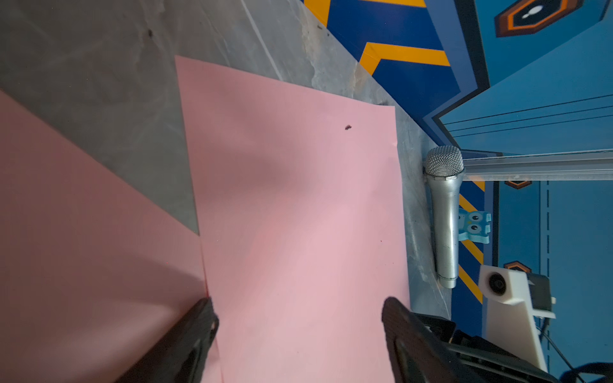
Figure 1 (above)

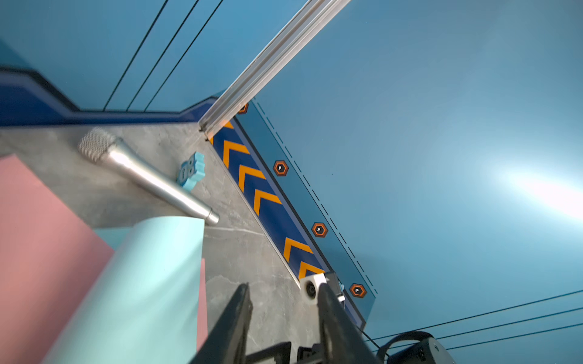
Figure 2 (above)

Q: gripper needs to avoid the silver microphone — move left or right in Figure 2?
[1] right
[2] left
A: 1
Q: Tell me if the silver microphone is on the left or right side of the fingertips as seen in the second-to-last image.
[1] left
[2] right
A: 2
